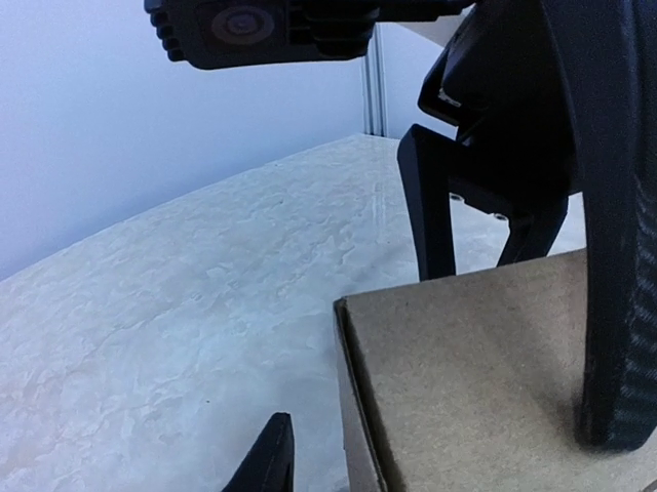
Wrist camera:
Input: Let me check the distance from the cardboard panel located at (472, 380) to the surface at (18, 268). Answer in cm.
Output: 47.2
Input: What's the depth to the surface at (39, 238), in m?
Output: 0.331
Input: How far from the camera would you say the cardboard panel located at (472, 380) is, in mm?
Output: 54
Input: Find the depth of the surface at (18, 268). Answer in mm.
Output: 318
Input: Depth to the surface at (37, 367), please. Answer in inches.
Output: 7.3
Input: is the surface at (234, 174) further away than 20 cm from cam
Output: yes
